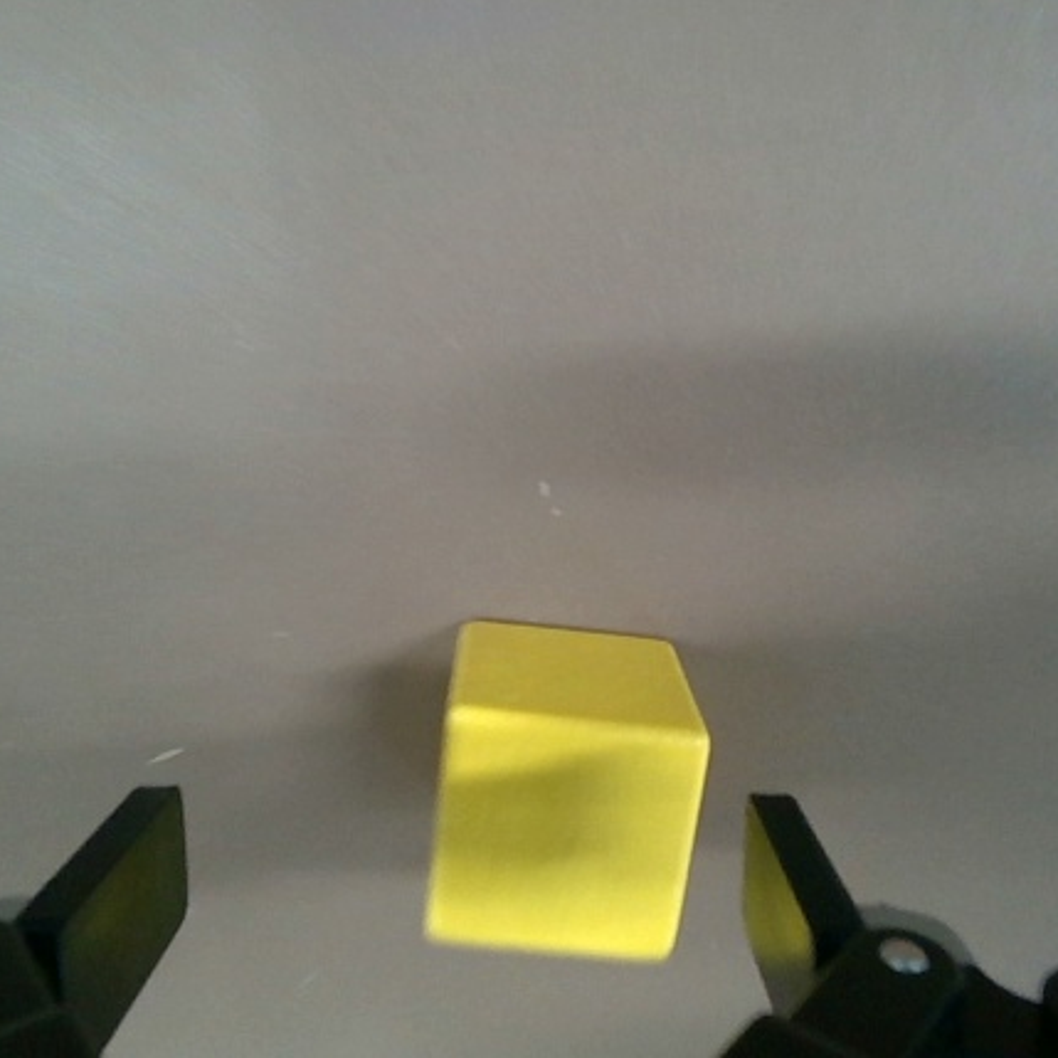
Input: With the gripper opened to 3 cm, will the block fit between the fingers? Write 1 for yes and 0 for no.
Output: 0
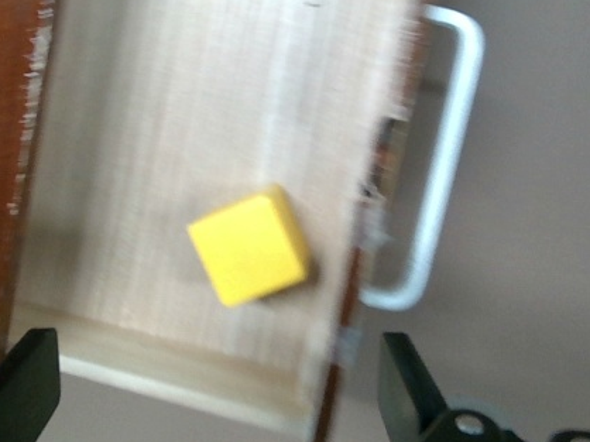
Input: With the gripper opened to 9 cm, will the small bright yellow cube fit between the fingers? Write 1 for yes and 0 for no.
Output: 1
